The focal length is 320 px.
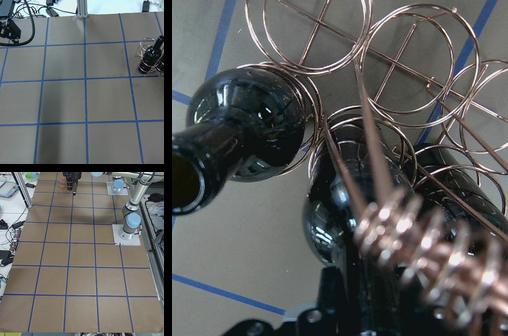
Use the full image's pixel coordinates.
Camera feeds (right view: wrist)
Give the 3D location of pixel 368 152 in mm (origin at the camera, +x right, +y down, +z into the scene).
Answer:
(18, -9, 202)

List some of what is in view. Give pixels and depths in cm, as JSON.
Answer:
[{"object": "wine rack", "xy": [454, 272], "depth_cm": 12.4}]

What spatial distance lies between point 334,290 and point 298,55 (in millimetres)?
265

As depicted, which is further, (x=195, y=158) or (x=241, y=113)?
(x=241, y=113)

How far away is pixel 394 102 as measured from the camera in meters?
0.350

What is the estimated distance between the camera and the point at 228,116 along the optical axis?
160 millimetres

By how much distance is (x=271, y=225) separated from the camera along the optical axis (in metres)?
0.408

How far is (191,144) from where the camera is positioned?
0.111 meters

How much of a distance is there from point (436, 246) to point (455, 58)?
26.6 centimetres

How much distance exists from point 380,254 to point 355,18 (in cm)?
27.1

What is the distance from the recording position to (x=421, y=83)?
342 millimetres

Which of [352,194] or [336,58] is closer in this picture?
[352,194]

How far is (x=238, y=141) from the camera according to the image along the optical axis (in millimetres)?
143

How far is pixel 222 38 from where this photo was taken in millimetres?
331

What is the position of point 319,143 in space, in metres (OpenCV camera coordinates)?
(-0.019, -0.023, 0.313)

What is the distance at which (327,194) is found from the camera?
0.162 m

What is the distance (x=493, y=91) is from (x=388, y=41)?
0.413ft

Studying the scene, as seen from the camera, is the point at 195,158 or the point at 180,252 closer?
the point at 195,158
